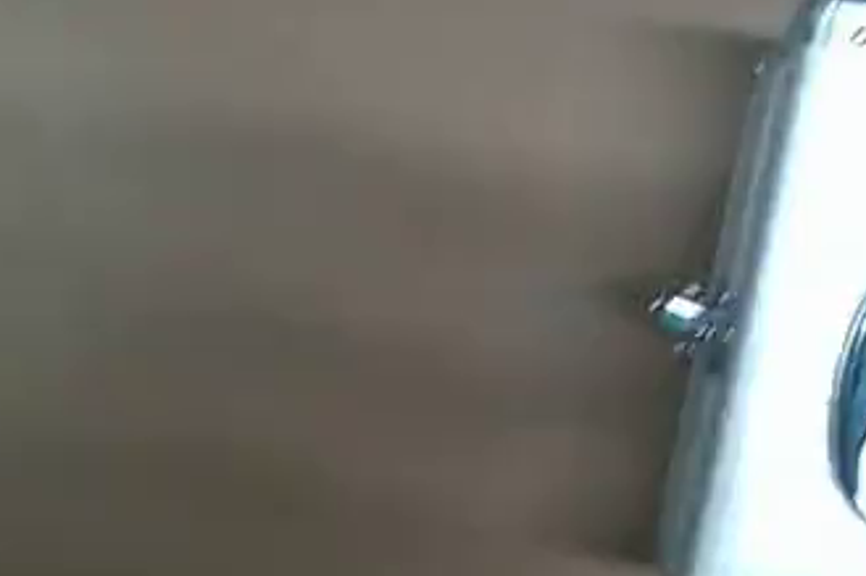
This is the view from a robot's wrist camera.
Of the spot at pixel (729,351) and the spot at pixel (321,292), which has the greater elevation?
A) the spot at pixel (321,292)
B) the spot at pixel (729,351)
B)

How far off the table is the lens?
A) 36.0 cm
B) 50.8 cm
B)

